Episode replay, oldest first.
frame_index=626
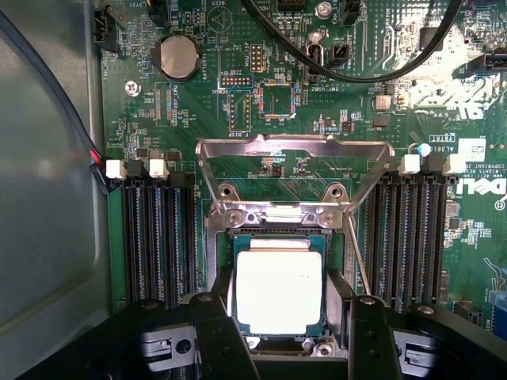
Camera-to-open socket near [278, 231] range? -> Approx. 0.157 m
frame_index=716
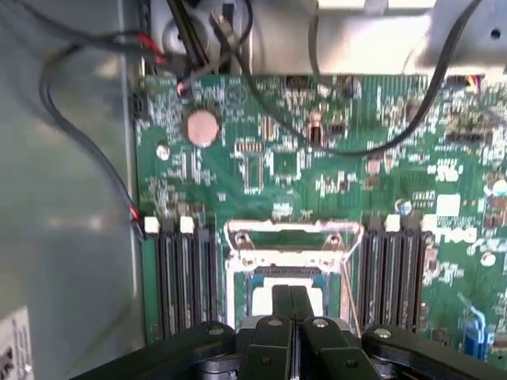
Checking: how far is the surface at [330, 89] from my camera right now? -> Approx. 0.206 m
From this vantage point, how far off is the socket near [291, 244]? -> Approx. 0.221 m
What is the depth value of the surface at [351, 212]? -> Approx. 0.215 m
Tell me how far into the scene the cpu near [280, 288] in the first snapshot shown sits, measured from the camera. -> Approx. 0.152 m
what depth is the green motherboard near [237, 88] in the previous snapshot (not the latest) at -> Approx. 0.155 m
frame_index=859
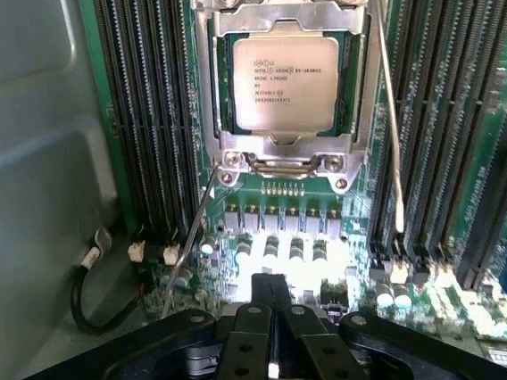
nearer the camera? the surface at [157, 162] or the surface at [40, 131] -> The surface at [40, 131]
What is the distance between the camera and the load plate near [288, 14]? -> Approx. 0.135 m
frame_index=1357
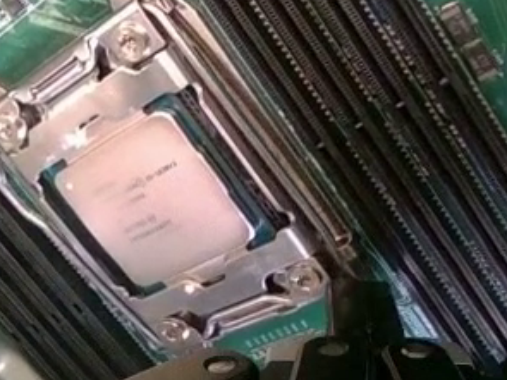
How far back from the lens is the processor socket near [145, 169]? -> Approx. 0.163 m
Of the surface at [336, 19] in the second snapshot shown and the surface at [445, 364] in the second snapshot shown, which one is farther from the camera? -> The surface at [336, 19] in the second snapshot shown
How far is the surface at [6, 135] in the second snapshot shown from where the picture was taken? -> Approx. 0.117 m
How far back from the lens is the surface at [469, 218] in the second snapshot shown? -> Approx. 0.211 m
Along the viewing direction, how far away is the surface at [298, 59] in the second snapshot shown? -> Approx. 0.218 m
